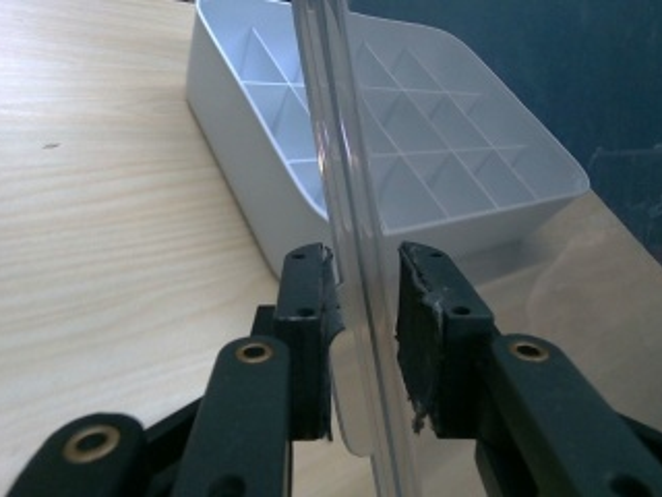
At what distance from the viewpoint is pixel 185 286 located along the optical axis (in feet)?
0.877

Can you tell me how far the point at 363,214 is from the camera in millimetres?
104

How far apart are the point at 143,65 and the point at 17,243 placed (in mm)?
196

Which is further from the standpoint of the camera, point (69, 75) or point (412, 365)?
point (69, 75)

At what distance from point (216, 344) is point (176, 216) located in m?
0.093

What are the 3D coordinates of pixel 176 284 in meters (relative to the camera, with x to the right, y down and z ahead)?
(-0.092, 0.022, 0.266)

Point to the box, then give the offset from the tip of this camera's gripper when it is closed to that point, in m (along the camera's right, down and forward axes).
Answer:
[241,114], offset (-0.066, -0.092, 0.171)

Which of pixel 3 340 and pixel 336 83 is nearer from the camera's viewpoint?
pixel 336 83

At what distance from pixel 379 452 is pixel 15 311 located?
21.0 centimetres

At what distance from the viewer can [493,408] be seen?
0.073 metres

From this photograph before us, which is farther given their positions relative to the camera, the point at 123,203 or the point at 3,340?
the point at 123,203

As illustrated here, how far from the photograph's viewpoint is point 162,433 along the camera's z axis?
65 mm

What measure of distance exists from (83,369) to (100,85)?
0.220 metres

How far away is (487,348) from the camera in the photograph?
74mm

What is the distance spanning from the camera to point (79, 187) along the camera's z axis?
0.905 feet

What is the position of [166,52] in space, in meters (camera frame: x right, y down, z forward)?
(-0.144, -0.171, 0.389)

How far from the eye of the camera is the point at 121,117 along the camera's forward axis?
324 millimetres

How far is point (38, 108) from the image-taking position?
29.6cm

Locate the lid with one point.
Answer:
(530, 102)
